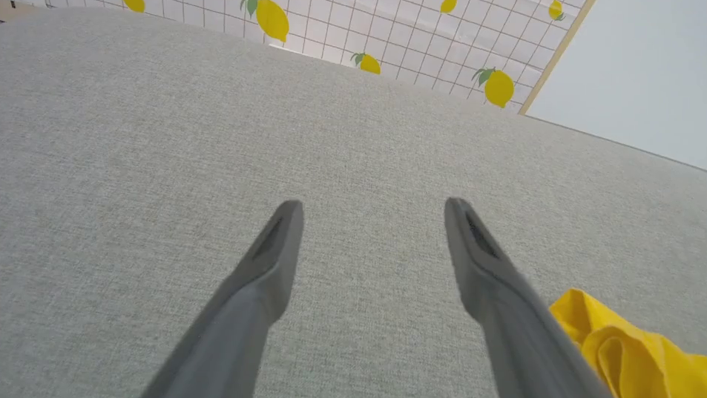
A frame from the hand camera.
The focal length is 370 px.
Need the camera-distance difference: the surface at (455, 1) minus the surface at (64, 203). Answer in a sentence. The distance from the camera to the surface at (455, 1) exceeds that to the surface at (64, 203) by 58.4 cm.
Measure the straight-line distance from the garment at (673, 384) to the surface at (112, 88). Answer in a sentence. The segment joining the garment at (673, 384) and the surface at (112, 88) has a length of 39.2 cm.
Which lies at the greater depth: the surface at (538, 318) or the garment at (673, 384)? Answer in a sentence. Of the surface at (538, 318) and the garment at (673, 384), the camera is farther from the garment at (673, 384).
